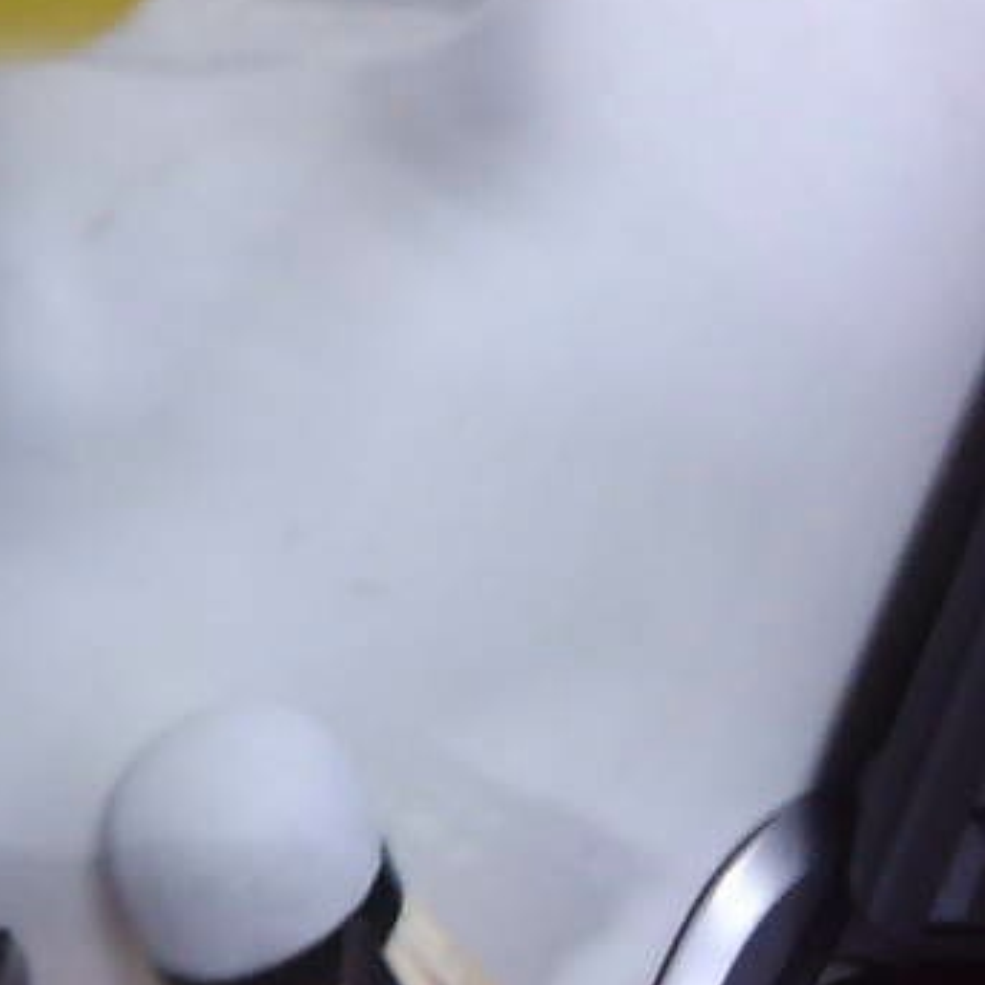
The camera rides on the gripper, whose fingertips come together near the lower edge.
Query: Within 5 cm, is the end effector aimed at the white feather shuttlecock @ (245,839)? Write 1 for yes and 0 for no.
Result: 1
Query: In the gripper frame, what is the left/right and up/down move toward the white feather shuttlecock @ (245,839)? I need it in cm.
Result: right 0.1 / down 2.7
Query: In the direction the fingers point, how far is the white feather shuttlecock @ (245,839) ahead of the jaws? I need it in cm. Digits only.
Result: 3.3
